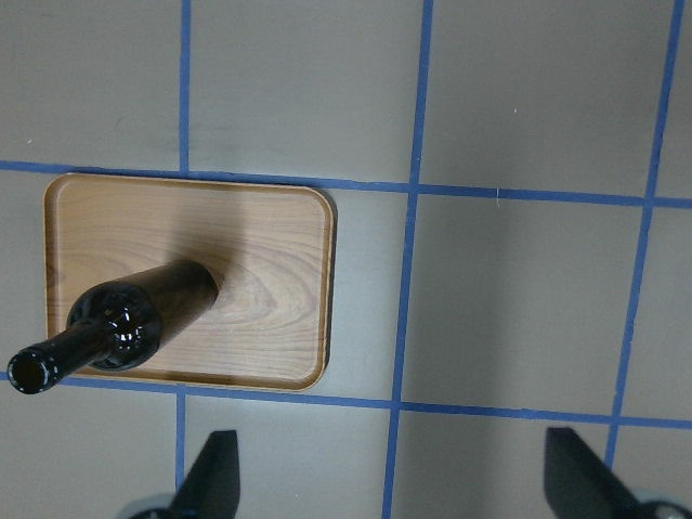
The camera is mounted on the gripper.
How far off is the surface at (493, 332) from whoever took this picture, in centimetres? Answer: 54.2cm.
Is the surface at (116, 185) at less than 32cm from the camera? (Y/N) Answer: N
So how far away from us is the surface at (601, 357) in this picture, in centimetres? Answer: 54.0cm from the camera.
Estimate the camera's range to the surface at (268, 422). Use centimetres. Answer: About 57.0cm.
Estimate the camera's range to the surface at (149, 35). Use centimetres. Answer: About 51.3cm.
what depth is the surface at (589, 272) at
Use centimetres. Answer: Looks like 52.7cm.
